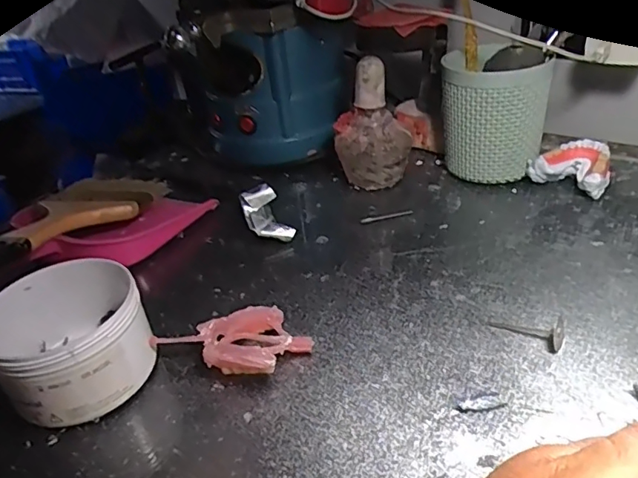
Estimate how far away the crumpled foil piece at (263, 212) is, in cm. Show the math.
Edges: (256, 186), (287, 242)
True size ≈ 5.7 cm
Size in the image = √((287 - 256)² + (242 - 186)²) = 64 px
Focal length ≈ 530 px
Distance = focal length · true size / size in the image = 530 · 5.7 / 64 = 47.2 cm
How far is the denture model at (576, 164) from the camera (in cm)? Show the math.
Edges: (526, 170), (610, 170)
True size ≈ 7.6 cm
Size in the image = 610 - 526 = 84 px
Distance = focal length · true size / size in the image = 530 · 7.6 / 84 = 48.0 cm
